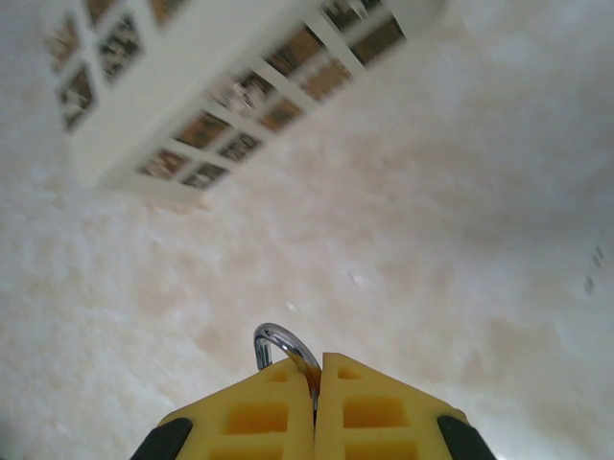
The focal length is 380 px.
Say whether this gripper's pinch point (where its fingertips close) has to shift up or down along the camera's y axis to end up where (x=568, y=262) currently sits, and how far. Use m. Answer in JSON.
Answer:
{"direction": "up", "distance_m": 0.022}

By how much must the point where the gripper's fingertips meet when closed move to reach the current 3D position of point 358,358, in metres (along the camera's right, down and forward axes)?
(0.030, 0.039, 0.132)

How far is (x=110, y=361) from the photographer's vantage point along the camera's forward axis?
1.118 feet

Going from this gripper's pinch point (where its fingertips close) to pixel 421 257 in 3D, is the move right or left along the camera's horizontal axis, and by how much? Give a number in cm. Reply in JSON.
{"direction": "right", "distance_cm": 6.4}

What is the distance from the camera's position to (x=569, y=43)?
0.18 meters

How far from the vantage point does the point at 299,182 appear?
0.26 m

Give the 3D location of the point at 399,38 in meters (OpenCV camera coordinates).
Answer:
(0.055, -0.116, 0.223)

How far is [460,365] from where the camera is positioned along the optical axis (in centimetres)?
19.7

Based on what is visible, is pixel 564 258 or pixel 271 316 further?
pixel 271 316

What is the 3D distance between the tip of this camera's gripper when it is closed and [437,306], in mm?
132

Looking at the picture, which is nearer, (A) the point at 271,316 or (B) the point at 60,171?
(A) the point at 271,316

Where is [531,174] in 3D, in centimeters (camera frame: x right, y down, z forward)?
(11.3, -3.0, 18.9)

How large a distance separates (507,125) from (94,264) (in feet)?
1.21

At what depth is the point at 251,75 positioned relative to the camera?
0.20 metres

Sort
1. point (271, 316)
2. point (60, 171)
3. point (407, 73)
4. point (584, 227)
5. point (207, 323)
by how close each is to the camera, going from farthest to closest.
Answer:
1. point (60, 171)
2. point (207, 323)
3. point (271, 316)
4. point (407, 73)
5. point (584, 227)

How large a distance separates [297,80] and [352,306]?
5.49 inches

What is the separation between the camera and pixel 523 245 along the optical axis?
18.7 cm

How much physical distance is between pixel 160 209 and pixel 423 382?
0.25 m

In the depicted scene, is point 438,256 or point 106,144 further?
point 106,144

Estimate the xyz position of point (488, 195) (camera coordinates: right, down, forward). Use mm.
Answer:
(96, -21, 198)

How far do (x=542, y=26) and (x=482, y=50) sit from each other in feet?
0.10

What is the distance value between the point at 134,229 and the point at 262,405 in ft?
1.02

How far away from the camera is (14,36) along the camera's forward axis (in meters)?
0.51

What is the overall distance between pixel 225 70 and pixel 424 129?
0.12m

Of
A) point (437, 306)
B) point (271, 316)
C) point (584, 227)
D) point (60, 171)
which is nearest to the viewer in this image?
point (584, 227)

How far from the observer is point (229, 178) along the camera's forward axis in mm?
289

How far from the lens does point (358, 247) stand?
232 mm
